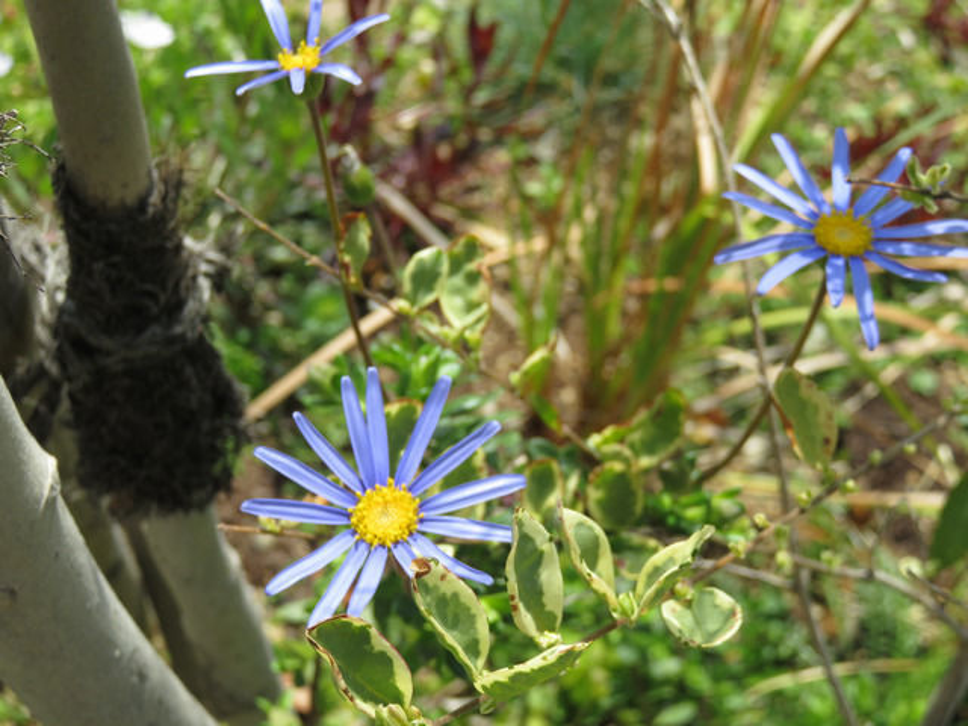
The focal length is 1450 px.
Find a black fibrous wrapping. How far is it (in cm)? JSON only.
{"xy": [142, 359], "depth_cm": 20.4}
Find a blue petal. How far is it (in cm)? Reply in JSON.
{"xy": [377, 428], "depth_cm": 18.3}
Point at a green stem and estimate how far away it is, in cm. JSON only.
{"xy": [336, 229], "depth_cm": 19.5}
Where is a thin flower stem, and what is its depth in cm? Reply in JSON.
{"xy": [397, 313], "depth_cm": 20.3}
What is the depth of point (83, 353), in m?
0.203
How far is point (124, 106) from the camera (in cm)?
17.7
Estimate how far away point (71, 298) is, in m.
0.199
